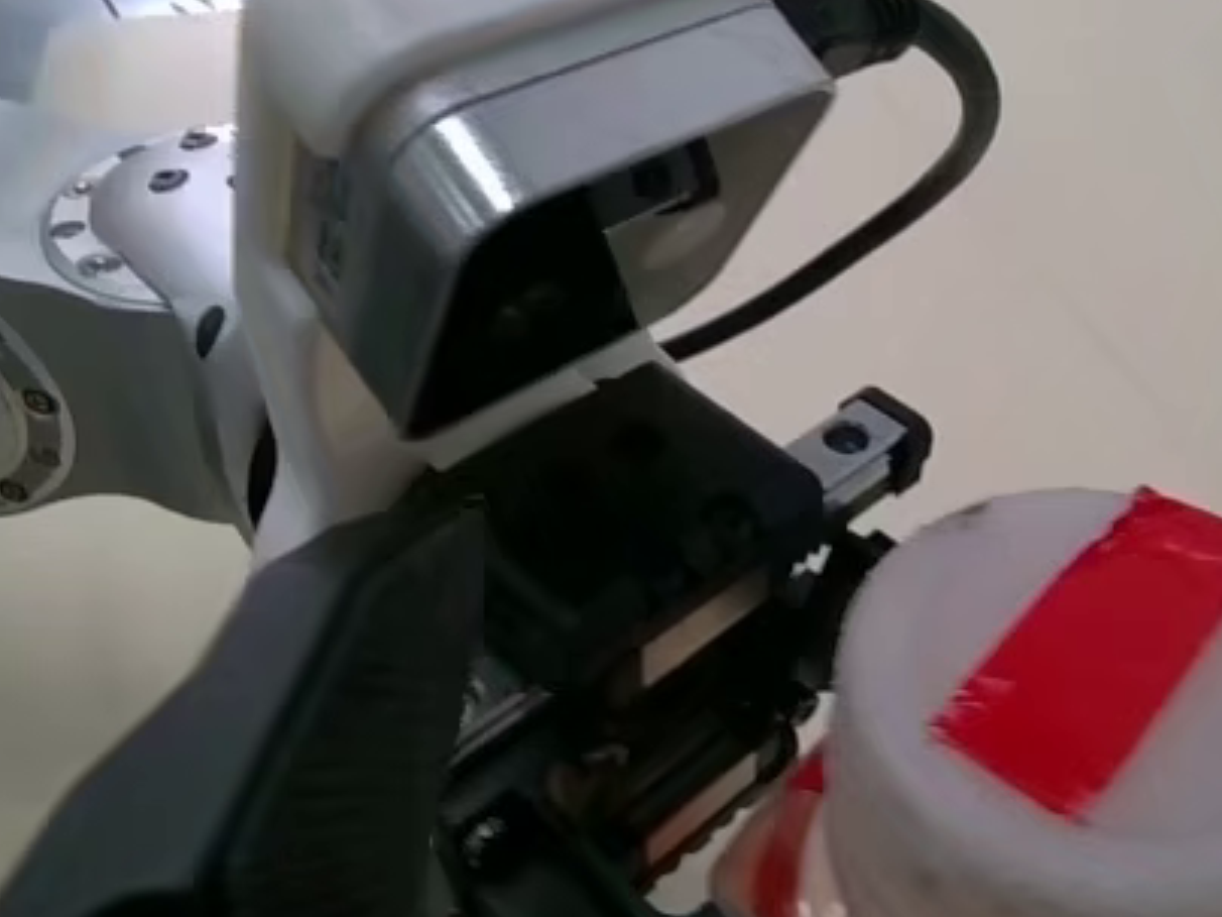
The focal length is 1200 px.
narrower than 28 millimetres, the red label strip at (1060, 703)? yes
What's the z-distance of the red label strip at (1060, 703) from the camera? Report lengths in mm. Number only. 83
